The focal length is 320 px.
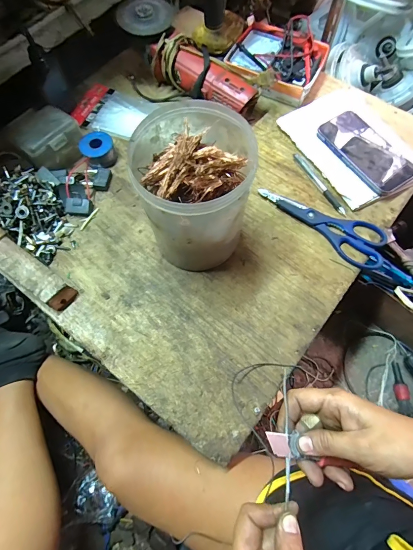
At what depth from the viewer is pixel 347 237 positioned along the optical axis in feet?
1.560

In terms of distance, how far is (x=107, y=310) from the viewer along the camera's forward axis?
45.3cm

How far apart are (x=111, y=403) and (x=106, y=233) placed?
26.2 cm

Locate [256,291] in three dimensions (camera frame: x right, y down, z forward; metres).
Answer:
(0.072, 0.023, 0.458)

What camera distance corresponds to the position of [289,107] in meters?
0.584

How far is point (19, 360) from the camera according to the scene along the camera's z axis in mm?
562

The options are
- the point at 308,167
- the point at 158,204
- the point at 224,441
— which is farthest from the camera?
the point at 308,167

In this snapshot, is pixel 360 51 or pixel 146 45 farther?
pixel 360 51

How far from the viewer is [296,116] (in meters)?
0.555

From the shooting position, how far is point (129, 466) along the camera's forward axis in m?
0.422

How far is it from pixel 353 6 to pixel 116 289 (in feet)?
2.504

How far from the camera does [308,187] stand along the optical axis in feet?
1.709

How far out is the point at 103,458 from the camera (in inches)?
17.40

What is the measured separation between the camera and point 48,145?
48.5 centimetres

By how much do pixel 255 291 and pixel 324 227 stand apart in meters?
0.146

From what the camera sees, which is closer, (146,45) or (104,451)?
(104,451)

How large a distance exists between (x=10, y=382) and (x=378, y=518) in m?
0.567

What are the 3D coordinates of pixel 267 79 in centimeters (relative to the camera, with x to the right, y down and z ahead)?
(9.9, -31.9, 52.1)

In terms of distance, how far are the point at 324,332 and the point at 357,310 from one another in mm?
100

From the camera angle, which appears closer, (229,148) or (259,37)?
(229,148)

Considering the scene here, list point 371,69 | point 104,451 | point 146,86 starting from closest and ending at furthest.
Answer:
point 104,451 < point 146,86 < point 371,69

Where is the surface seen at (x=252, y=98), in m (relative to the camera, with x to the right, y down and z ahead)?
(0.075, -0.291, 0.529)

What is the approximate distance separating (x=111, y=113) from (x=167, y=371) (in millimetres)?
462
